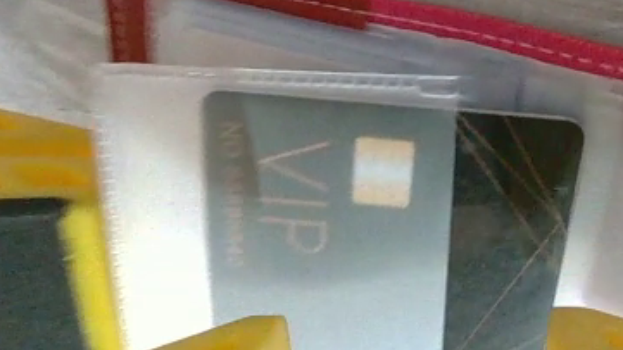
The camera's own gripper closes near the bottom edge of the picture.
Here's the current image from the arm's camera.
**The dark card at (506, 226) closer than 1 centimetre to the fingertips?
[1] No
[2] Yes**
[1] No

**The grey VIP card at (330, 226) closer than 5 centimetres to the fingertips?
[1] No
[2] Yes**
[2] Yes

